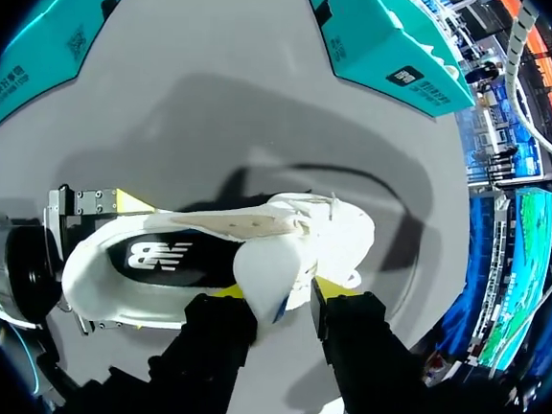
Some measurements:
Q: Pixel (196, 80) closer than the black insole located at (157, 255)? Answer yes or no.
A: no
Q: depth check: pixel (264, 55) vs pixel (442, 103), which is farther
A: pixel (442, 103)
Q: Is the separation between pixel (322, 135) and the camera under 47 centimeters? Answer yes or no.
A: yes
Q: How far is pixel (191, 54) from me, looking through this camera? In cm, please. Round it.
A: 19 centimeters
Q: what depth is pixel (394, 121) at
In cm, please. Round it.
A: 31 centimeters
